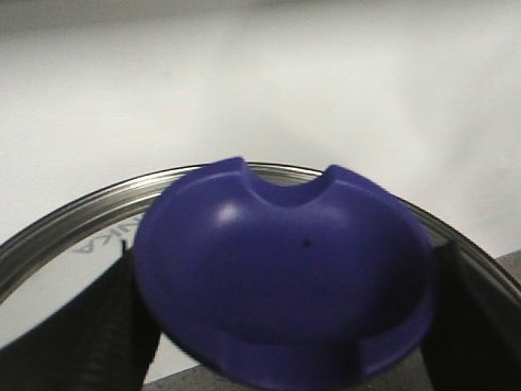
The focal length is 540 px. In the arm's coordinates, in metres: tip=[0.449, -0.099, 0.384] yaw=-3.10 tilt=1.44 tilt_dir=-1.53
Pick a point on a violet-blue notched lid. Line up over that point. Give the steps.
Violet-blue notched lid: at (296, 288)
Going straight down, the gripper lands at: (293, 280)
Gap right in the image: about 0.001 m
Gap up in the image: about -0.005 m
Image right, in the arm's axes = (cos(yaw), sin(yaw)) = (cos(-3.10), sin(-3.10)) = (-0.999, -0.042)
Image up, in the arm's axes = (-sin(yaw), cos(yaw)) = (0.042, -0.999)
Move = gap right * image right + gap up * image up = 0.001 * (-0.999, -0.042) + (-0.005) * (0.042, -0.999) = (-0.001, 0.005) m
Goal = tip + move = (0.449, -0.099) + (-0.001, 0.005) = (0.448, -0.094) m
Distance to move = sqrt((-0.001)^2 + 0.005^2) = 0.005 m
Lined up to begin with (within 0.02 m)? 0.005 < 0.02, so yes
